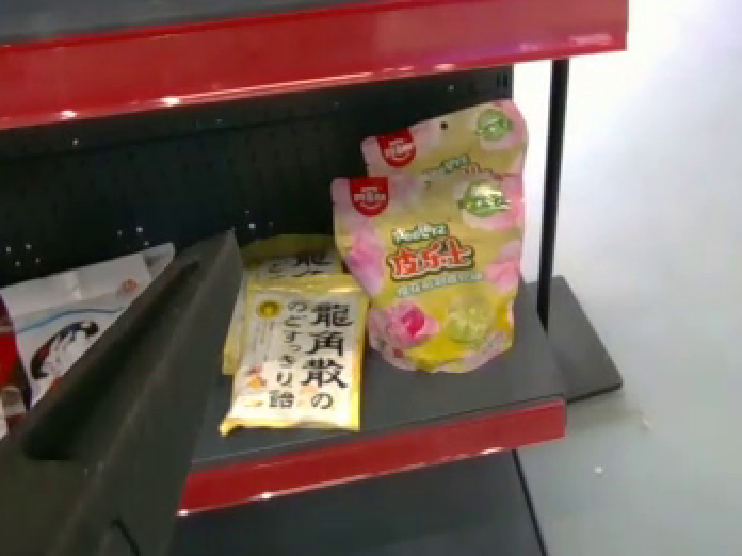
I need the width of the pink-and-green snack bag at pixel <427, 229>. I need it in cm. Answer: 15.0 cm
